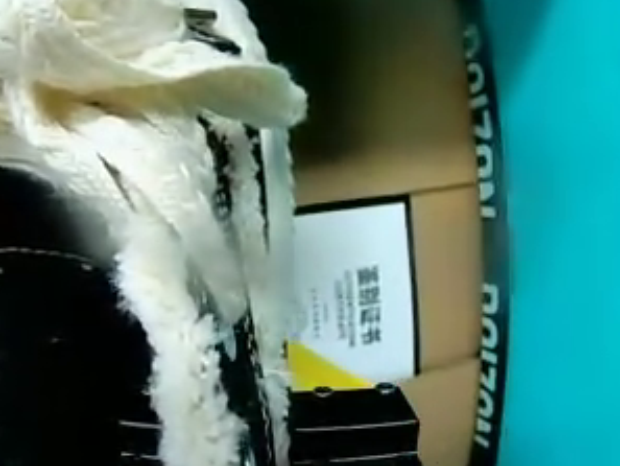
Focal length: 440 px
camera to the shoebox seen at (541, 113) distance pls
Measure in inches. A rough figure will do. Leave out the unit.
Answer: 8
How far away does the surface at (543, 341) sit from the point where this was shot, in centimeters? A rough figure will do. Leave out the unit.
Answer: 21
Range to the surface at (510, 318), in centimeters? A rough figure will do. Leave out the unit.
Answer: 24
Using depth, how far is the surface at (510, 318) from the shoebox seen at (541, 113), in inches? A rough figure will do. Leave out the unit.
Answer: 5
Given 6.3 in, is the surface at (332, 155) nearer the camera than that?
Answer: Nope.
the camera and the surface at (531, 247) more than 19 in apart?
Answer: Nope.
